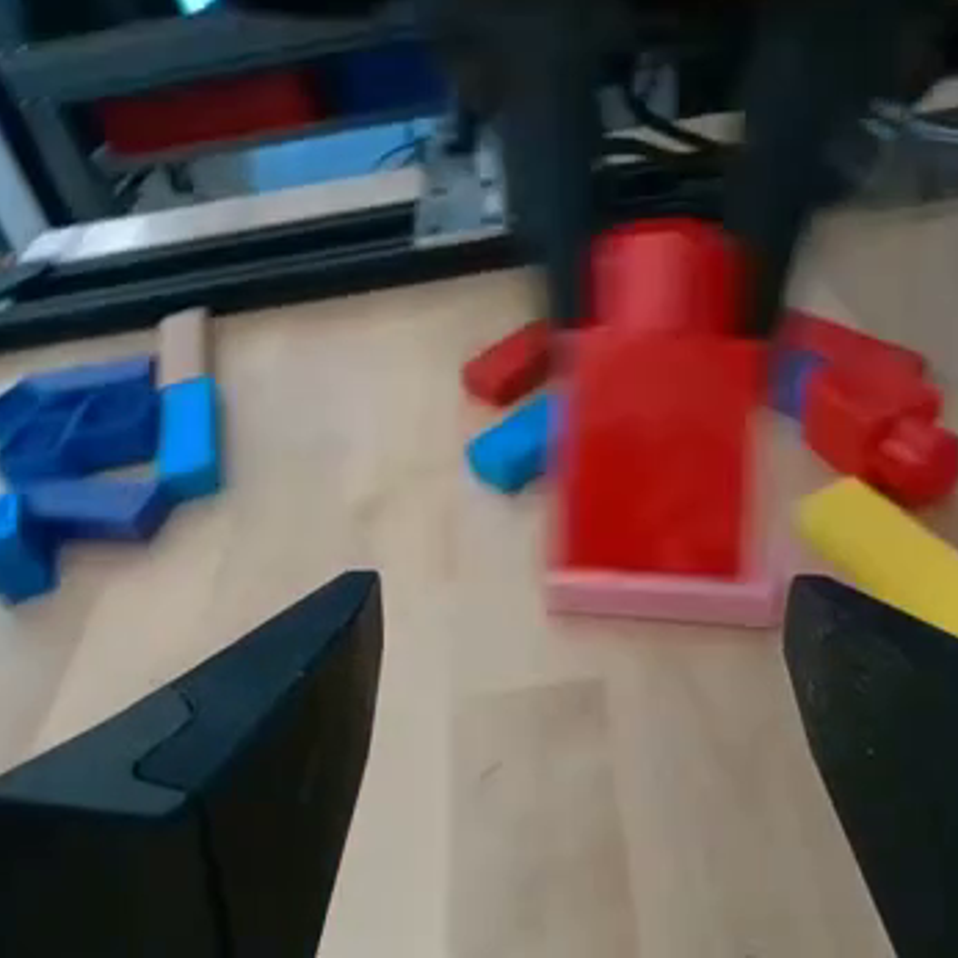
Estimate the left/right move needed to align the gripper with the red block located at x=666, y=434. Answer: right by 1.3 cm
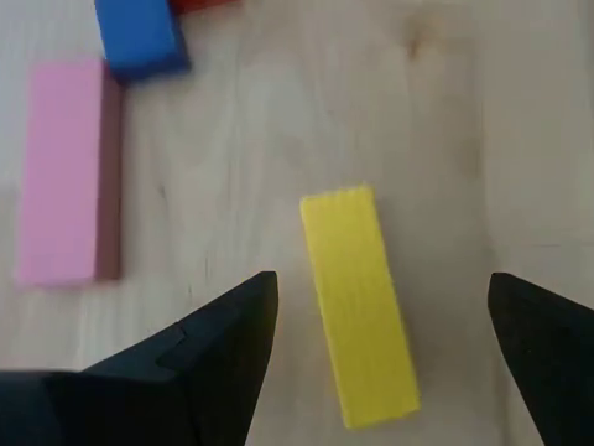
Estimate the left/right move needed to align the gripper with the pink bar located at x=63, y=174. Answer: left by 10.1 cm
